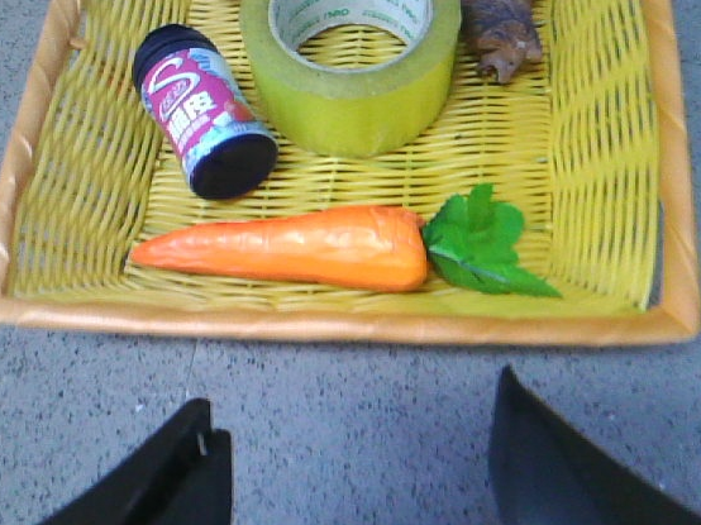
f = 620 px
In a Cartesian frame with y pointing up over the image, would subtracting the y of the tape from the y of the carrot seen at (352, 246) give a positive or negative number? negative
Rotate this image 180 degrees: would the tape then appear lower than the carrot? yes
